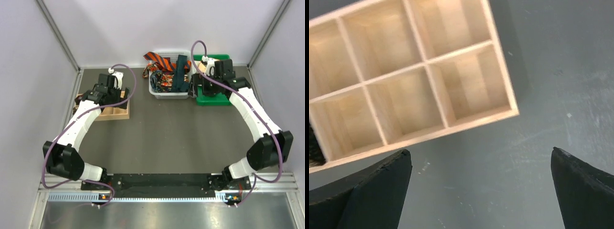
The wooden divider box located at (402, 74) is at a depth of 27.2cm.
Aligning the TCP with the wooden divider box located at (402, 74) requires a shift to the left.
